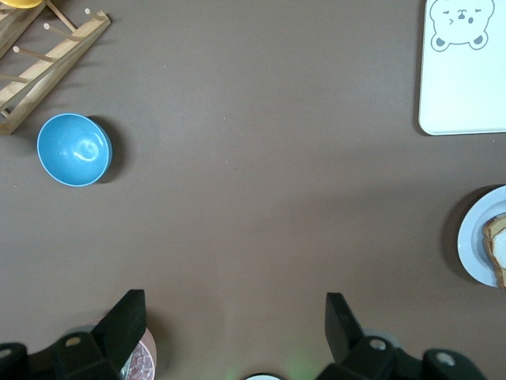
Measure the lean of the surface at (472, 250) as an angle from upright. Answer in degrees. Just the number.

81

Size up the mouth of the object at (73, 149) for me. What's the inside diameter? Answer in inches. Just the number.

5

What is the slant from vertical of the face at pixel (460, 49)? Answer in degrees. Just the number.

89

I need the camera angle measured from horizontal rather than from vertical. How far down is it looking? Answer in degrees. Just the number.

80

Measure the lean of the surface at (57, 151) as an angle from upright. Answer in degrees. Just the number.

48

